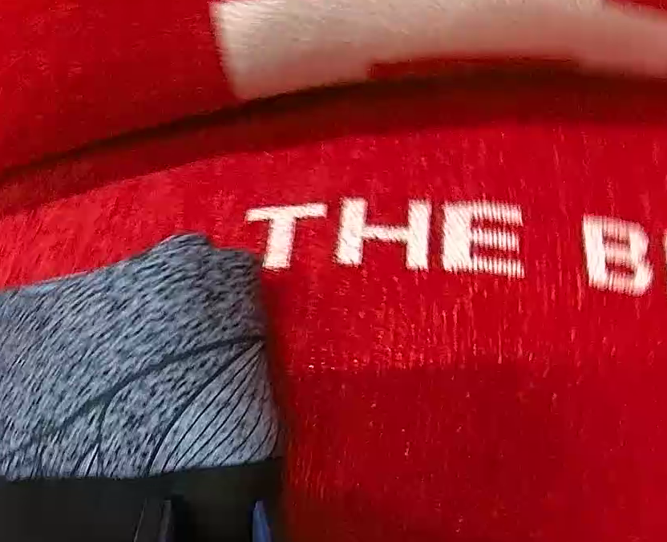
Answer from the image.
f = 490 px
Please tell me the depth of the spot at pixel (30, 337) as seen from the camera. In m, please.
0.135

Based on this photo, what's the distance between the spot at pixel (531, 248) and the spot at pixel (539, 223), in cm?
1.0

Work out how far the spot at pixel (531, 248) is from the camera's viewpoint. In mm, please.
141

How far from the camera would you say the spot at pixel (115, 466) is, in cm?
11.5

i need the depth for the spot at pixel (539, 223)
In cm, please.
14.5

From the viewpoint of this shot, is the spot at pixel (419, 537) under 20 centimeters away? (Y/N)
Y.

